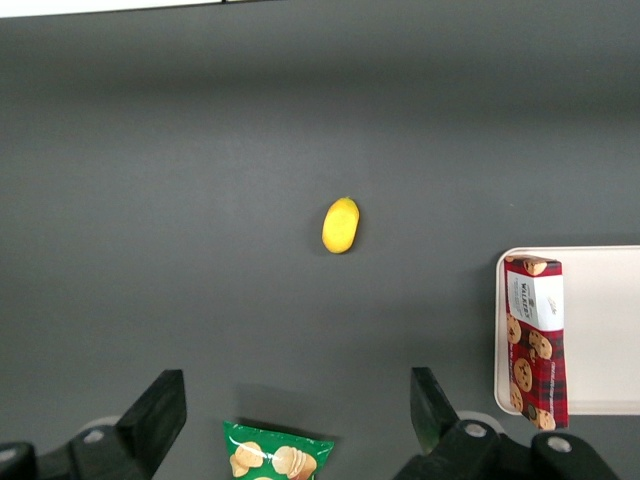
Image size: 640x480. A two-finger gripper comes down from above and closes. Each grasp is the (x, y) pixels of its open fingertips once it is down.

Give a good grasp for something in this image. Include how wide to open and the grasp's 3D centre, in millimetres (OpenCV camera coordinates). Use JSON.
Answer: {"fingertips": [[318, 220], [361, 230]], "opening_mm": 67, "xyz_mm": [27, -30, 594]}

